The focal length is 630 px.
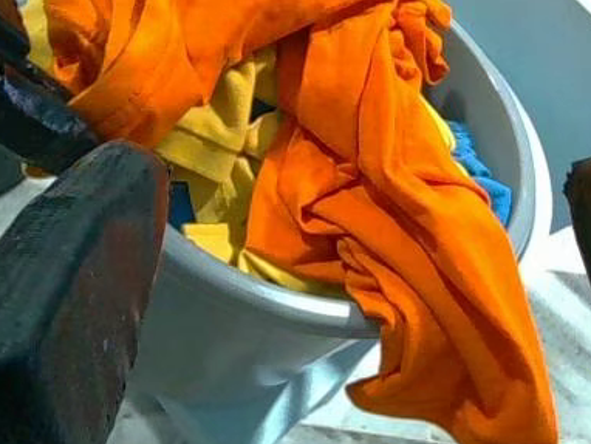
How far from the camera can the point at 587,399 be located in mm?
1134

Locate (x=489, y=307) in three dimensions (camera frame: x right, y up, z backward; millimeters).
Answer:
(89, -39, -290)

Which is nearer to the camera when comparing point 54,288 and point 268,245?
point 54,288

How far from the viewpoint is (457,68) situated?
0.50 metres

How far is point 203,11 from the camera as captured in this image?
319mm

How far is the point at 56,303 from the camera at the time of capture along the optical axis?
0.07m

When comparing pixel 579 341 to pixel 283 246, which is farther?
pixel 579 341

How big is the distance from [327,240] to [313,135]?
2.66 inches

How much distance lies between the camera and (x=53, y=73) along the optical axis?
311mm

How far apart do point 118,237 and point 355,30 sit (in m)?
0.30

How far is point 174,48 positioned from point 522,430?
247 mm

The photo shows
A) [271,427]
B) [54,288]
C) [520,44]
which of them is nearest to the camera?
[54,288]

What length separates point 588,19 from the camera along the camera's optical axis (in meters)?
0.48

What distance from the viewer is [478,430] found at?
31.1cm

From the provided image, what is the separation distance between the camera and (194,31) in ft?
1.04

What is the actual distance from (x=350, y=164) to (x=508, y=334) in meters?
0.12

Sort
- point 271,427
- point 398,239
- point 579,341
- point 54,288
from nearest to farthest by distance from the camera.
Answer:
1. point 54,288
2. point 398,239
3. point 271,427
4. point 579,341

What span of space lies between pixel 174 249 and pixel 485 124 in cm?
29.1

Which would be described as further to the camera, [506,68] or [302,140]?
[506,68]

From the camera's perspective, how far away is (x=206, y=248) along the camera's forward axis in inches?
13.72

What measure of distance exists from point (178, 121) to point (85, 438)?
264mm

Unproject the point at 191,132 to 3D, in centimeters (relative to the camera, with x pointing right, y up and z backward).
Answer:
(-5.7, 4.9, -34.1)

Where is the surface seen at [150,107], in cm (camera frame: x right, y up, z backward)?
(-6.9, 5.5, -29.7)
